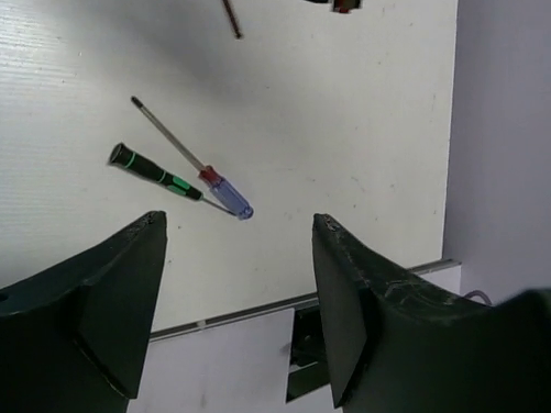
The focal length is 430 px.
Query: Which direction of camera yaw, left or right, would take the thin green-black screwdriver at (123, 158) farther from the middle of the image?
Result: Right.
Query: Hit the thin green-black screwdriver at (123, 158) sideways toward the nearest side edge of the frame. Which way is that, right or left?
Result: Left.
